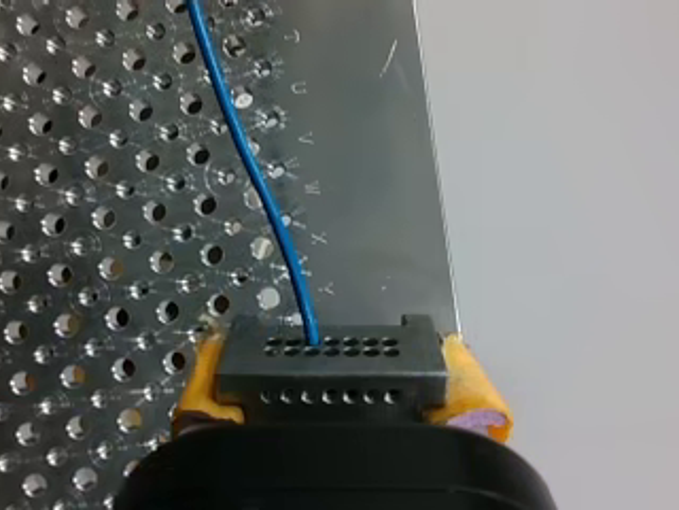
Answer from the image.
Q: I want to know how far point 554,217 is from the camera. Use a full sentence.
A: From the look of it, point 554,217 is 259 mm from the camera.
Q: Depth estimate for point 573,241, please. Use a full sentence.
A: The camera sees point 573,241 at a depth of 258 mm.
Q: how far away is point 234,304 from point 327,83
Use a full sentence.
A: The Euclidean distance from point 327,83 to point 234,304 measures 95 mm.
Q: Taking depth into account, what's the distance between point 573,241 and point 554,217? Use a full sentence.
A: Point 573,241 and point 554,217 sit about 12 mm from each other.
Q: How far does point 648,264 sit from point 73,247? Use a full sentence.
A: Taking depth into account, point 73,247 and point 648,264 are 228 mm apart.
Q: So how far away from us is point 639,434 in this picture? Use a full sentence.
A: Point 639,434 lies at roughly 255 mm from the camera.
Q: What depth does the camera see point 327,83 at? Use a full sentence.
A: The distance between the lens and point 327,83 is 256 mm.
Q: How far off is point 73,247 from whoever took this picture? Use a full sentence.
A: The z-distance from the camera to point 73,247 is 251 mm.
